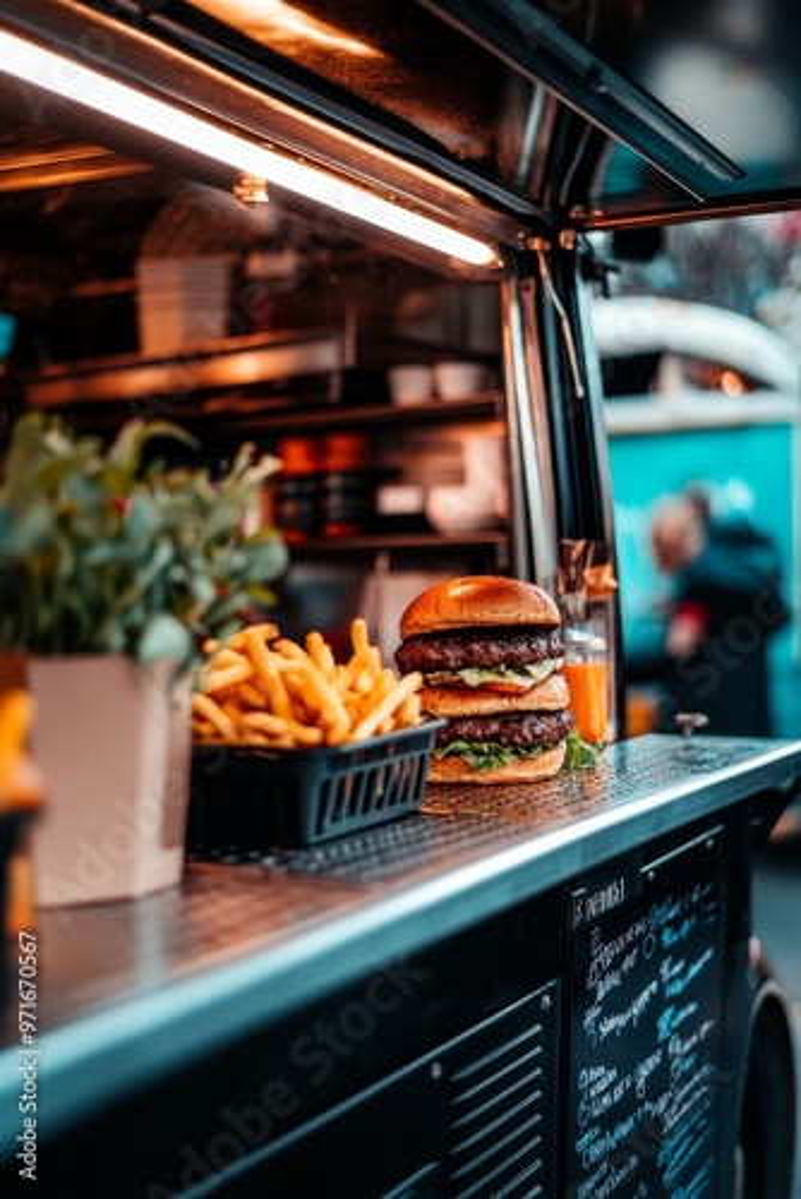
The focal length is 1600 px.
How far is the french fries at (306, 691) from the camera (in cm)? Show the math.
Opposite edges: (194, 691), (421, 681)
Physical size ≈ 30.5 cm
Apparent size = √((421 − 194)² + (691 − 681)²) = 227 px
Depth = focal length × physical size ÷ apparent size = 1600 × 30.5 ÷ 227 = 215.0 cm
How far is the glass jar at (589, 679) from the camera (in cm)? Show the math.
Opposite edges: (587, 627), (587, 743)
Physical size ≈ 23.8 cm
Apparent size = 743 − 627 = 116 px
Depth = focal length × physical size ÷ apparent size = 1600 × 23.8 ÷ 116 = 328.3 cm
